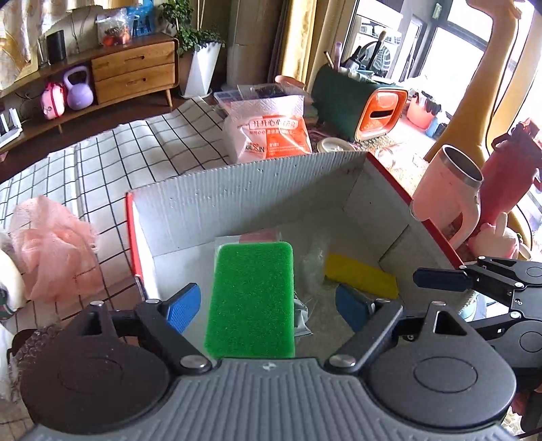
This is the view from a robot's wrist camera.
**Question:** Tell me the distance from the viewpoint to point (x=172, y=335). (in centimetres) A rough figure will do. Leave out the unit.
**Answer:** 7

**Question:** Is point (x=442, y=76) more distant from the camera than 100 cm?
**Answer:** Yes.

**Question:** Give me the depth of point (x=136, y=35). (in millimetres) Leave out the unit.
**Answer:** 1119

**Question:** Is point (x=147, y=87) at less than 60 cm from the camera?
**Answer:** No.

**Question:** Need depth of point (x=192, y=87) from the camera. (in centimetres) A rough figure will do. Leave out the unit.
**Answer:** 144

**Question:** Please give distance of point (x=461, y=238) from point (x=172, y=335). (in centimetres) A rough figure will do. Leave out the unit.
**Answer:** 39

